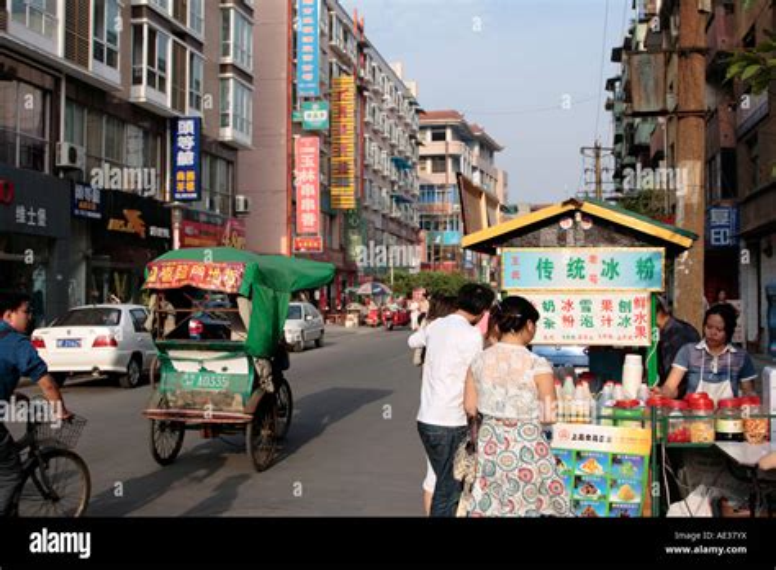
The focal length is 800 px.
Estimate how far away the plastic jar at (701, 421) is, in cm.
535.5
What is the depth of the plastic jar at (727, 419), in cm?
530.5
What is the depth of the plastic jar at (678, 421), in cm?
539.5
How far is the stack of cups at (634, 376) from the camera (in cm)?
632.4
